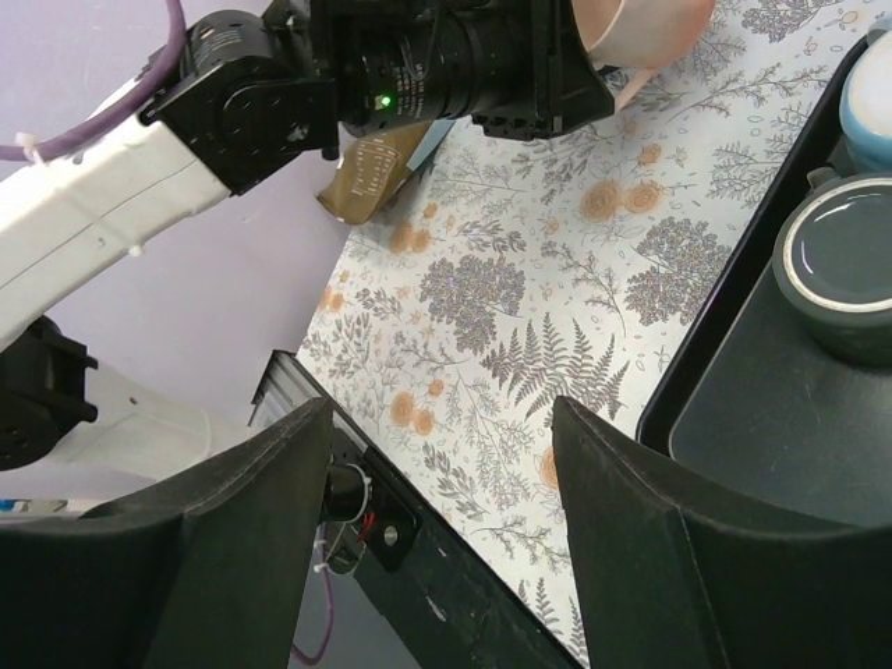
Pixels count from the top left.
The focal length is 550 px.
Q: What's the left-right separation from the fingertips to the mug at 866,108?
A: 0.218 m to the right
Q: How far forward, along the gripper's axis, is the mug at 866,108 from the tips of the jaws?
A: ~0.192 m
